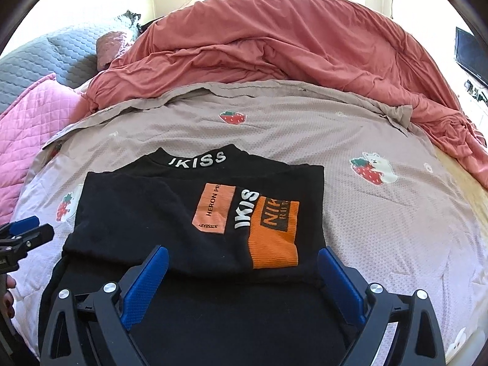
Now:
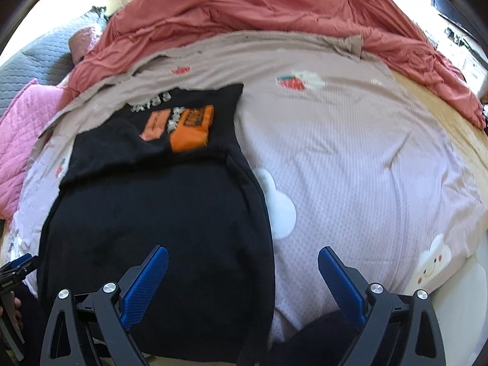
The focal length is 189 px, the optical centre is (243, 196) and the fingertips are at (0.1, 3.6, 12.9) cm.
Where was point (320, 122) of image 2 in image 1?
[400, 234]
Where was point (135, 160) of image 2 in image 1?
[191, 270]
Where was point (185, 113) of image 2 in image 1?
[260, 203]
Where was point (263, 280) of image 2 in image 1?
out of view
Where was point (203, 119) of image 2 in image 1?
[288, 221]
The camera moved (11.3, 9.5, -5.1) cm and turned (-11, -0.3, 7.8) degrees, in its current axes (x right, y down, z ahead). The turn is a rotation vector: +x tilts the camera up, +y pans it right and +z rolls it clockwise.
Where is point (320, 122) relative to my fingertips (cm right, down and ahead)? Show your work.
Same point in image 1: (400, 234)
Lens distortion: too large to triangulate
Depth ≈ 25.2 cm
Right of the camera ≈ 11.6 cm
Down from the camera ≈ -11.1 cm
Offset = (right, down, depth) - fingertips = (11.6, -11.1, 25.2) - (0.1, 3.6, 12.9) = (11.5, -14.7, 12.3) cm
Between the fingers? no
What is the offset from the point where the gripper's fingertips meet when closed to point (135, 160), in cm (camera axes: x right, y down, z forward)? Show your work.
Same point in image 1: (191, 270)
Lens distortion: too large to triangulate
Depth ≈ 23.4 cm
Right of the camera ≈ -15.3 cm
Down from the camera ≈ -5.0 cm
Offset = (right, down, depth) - fingertips = (-15.3, -5.0, 23.4) - (0.1, 3.6, 12.9) = (-15.4, -8.6, 10.5) cm
Between the fingers? no
